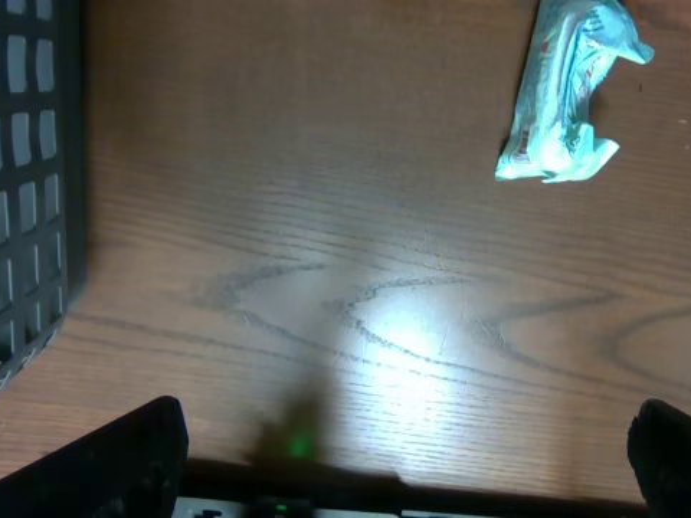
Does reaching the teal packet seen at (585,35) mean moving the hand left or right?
Pretty sure it's right.
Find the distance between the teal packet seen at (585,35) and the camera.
9.7 inches, roughly.
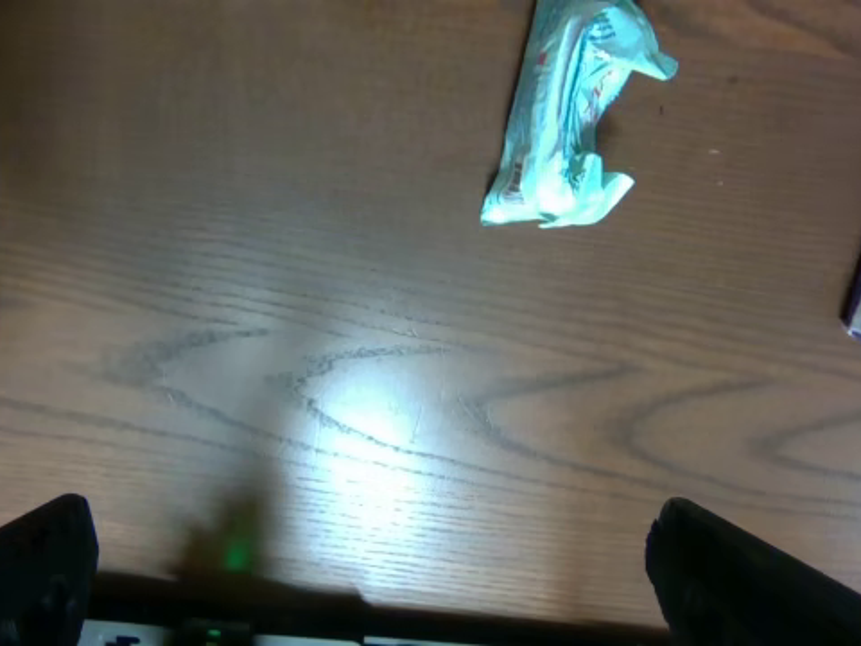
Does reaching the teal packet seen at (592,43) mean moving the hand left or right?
Pretty sure it's right.
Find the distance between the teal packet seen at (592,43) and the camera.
9.7 inches, roughly.
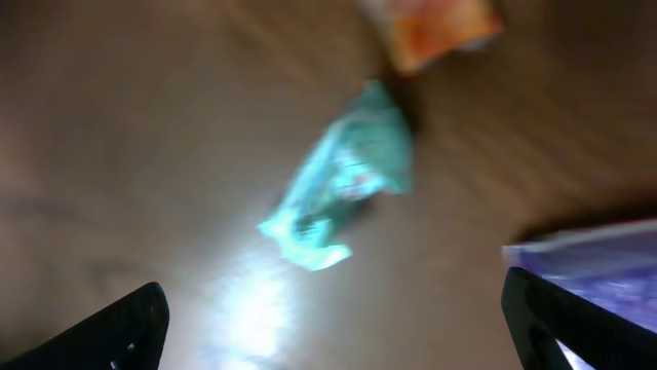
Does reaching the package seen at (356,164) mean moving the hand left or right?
Pretty sure it's right.
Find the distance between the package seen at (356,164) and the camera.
7.6 inches, roughly.
